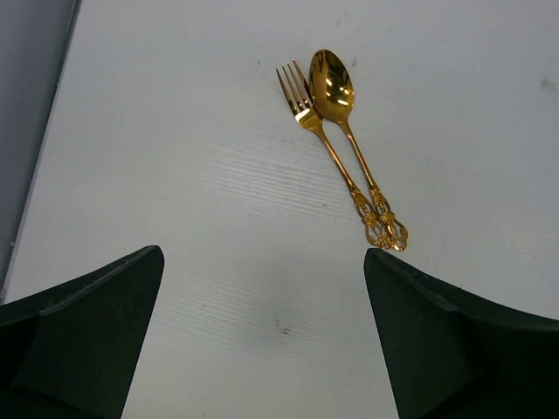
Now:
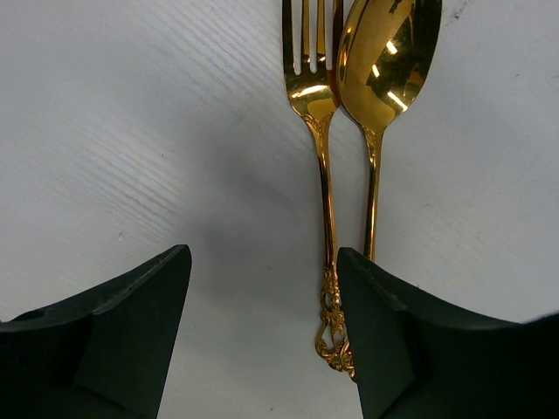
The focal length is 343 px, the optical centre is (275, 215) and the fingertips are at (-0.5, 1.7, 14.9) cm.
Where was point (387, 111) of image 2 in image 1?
[343, 109]
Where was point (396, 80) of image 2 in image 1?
[338, 94]
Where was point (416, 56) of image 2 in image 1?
[340, 81]
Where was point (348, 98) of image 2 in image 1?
[323, 111]
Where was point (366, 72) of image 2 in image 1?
[324, 96]
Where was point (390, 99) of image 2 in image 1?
[340, 103]
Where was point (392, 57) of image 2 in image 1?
[331, 86]
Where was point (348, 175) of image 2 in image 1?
[341, 147]
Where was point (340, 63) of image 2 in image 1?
[313, 98]
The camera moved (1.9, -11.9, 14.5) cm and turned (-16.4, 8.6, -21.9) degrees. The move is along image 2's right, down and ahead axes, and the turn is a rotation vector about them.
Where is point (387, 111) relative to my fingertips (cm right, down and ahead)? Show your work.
In image 1: (343, 109)
Lens distortion: small
Corrected for the turn = (343, 109) rotated by (16.4, -8.6, 21.9) degrees = (354, 24)
Shift in y = 24 - 111 = -87 px
Pixels from centre = 24 - 215 = -191 px
Depth = (focal length × move down - pixels from centre × move ahead) / shift = (343 × (-11.9) - (-191) × 14.5) / (-87) = (-4081.7 - (-2769.5)) / (-87) = -1312.2 / (-87) = 15.1 cm
Right of the camera = (x - centre x) × depth / focal length = (387 - 275) × 15.1 / 343 = 4.9 cm
Down from the camera = (y - centre y) × depth / focal length = (111 - 215) × 15.1 / 343 = -4.6 cm
From the fingertips = (right, down, depth) - fingertips = (4.9, -4.6, 15.1) - (-0.5, 1.7, 14.9) = (5.4, -6.3, 0.2) cm
Is that point where the fingertips would close? no
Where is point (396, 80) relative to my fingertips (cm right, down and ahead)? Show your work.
In image 1: (338, 94)
Lens distortion: small
Corrected for the turn = (338, 94) rotated by (16.4, -8.6, 21.9) degrees = (357, 4)
Shift in y = 4 - 80 = -76 px
Pixels from centre = 4 - 215 = -211 px
Depth = (focal length × move down - pixels from centre × move ahead) / shift = (343 × (-11.9) - (-211) × 14.5) / (-76) = (-4081.7 - (-3059.5)) / (-76) = -1022.2 / (-76) = 13.5 cm
Right of the camera = (x - centre x) × depth / focal length = (396 - 275) × 13.5 / 343 = 4.8 cm
Down from the camera = (y - centre y) × depth / focal length = (80 - 215) × 13.5 / 343 = -5.3 cm
From the fingertips = (right, down, depth) - fingertips = (4.8, -5.3, 13.5) - (-0.5, 1.7, 14.9) = (5.3, -7.0, -1.4) cm
Is that point where the fingertips would close? no
